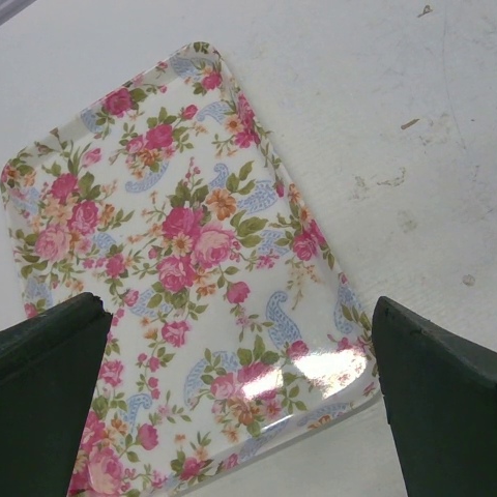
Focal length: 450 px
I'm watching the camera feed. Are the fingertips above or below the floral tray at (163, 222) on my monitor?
The fingertips appear below the floral tray at (163, 222) in the picture.
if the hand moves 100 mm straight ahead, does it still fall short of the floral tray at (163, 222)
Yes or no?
Yes.
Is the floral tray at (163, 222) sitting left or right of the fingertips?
To grasp the floral tray at (163, 222), the jaws have to slide left.
